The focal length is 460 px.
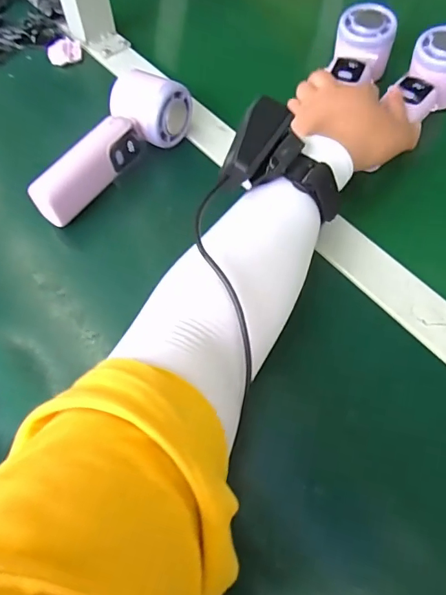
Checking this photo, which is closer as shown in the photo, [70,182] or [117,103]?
[70,182]

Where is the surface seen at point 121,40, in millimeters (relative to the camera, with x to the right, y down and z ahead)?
(-117, -296, 528)

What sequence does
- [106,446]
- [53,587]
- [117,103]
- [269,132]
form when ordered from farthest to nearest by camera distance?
[117,103] > [269,132] > [106,446] > [53,587]

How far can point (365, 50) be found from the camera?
451 millimetres

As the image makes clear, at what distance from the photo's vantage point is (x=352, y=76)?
44.6 centimetres

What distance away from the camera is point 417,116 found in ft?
1.380

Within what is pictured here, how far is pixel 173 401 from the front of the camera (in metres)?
0.208

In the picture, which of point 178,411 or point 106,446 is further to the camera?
point 178,411

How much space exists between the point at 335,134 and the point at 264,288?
0.159 metres

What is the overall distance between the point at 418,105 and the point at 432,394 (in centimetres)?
26.6

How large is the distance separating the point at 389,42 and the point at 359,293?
279 millimetres

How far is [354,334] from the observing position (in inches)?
13.27

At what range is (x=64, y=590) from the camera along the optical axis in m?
0.137

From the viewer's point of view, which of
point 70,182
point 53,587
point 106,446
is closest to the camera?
point 53,587

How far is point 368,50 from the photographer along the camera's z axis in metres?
0.451

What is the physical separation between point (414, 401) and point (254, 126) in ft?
0.717

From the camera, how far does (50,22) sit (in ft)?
1.797

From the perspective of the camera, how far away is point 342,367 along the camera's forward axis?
1.079 ft

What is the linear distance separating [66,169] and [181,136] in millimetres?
124

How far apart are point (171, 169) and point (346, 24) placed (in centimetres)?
22.8

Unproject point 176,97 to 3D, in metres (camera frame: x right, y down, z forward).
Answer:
(-0.041, -0.176, 0.405)

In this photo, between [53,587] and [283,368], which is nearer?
[53,587]

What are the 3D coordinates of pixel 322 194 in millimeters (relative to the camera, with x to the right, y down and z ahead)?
(69, -71, 319)
